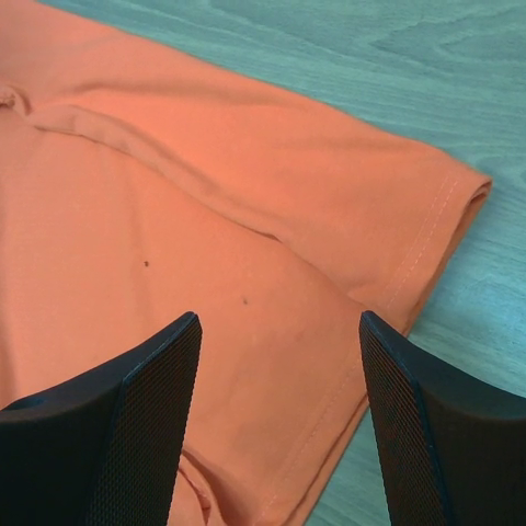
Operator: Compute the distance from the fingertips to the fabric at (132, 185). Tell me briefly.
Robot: The fabric is 20.5 cm away.
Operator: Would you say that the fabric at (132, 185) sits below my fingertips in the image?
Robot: No.
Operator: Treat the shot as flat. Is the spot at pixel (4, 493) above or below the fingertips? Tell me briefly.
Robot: In the shot, the spot at pixel (4, 493) is below the fingertips.
